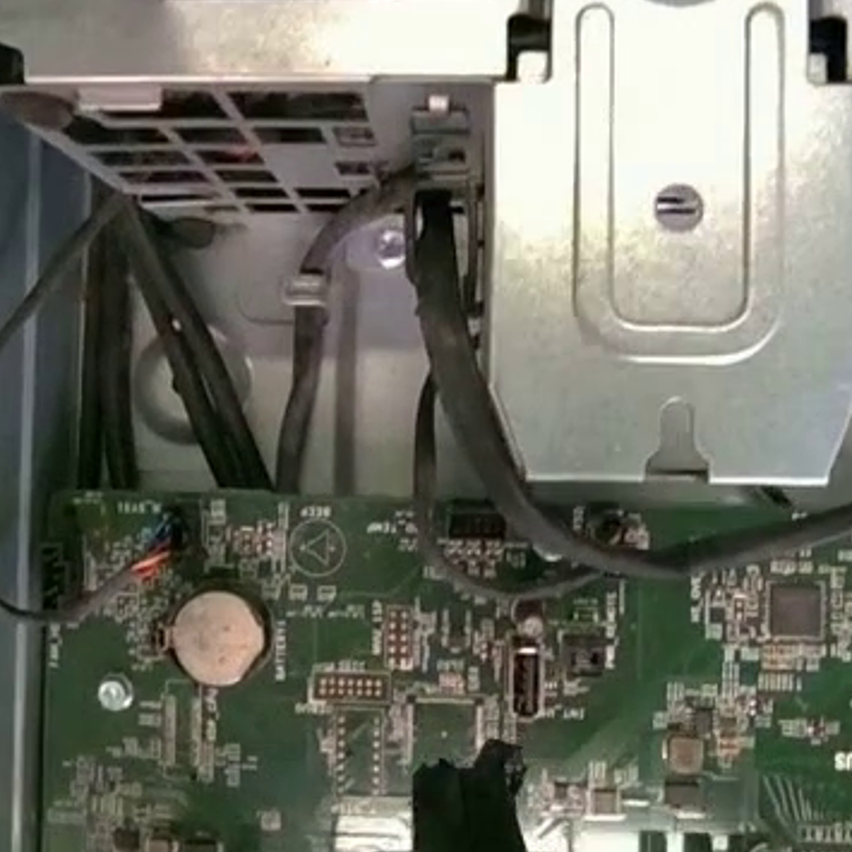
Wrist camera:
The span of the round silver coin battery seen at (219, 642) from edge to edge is 2 cm.
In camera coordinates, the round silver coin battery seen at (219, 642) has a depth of 20 cm.
